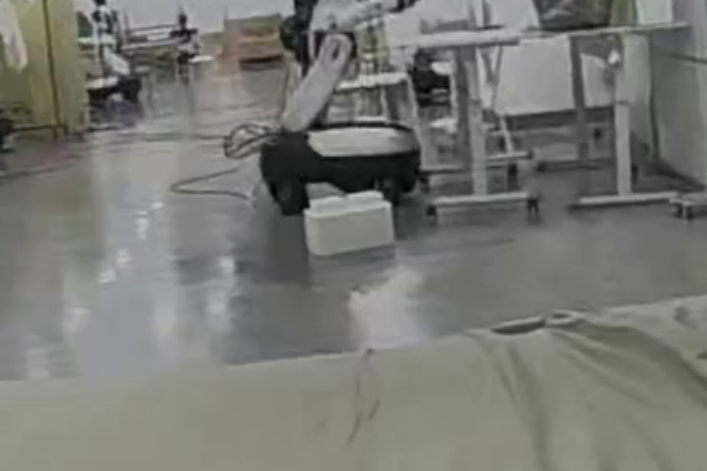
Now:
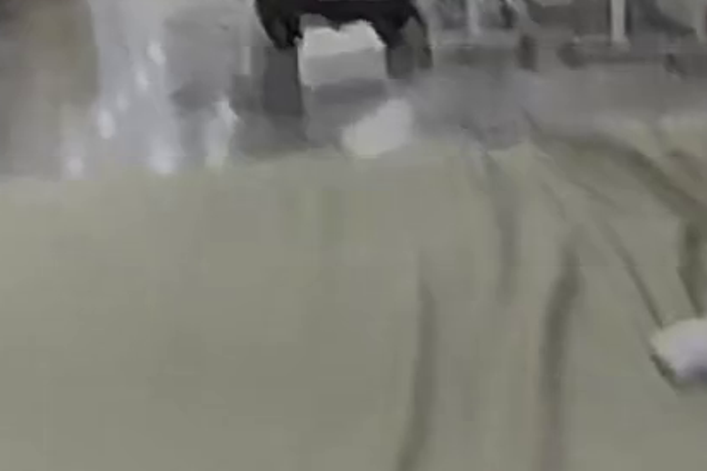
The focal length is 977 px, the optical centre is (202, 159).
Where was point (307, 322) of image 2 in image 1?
out of view
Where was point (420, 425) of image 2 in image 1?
out of view
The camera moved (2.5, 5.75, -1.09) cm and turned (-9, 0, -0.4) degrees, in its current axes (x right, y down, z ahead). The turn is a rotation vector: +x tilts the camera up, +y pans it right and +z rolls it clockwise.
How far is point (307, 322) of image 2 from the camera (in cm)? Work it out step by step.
In image 1: out of view, so can't triangulate
Estimated depth ≈ 77.3 cm
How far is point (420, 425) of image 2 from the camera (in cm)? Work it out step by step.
In image 1: out of view, so can't triangulate
Estimated depth ≈ 60.9 cm
